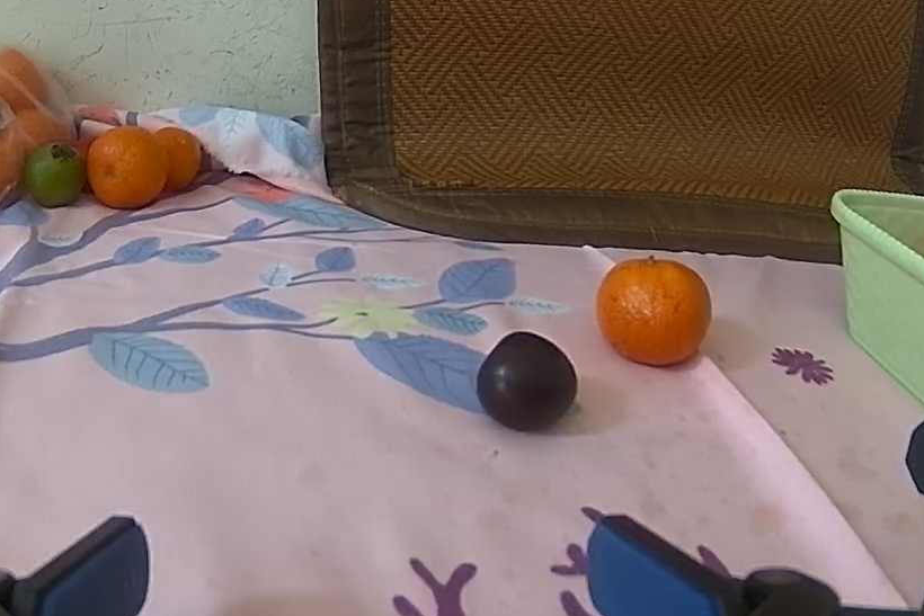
Operator: Suppose the dark purple plum at [525, 380] stays put and the green fruit at [52, 175] is blown away from it. Would the green fruit at [52, 175] drift to the right in the photo? Format: JSON
Robot: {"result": "no"}
Operator: If the arm adds an item to the left end of the row formed by the dark purple plum at [525, 380] and the green fruit at [52, 175], which one does it go next to, the green fruit at [52, 175] or the dark purple plum at [525, 380]? Format: JSON
Robot: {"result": "the green fruit"}
Operator: Using screen coordinates where y increases downward, is the dy needed to move a cursor from the green fruit at [52, 175] to the dark purple plum at [525, 380] negative or positive? Format: JSON
Robot: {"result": "positive"}
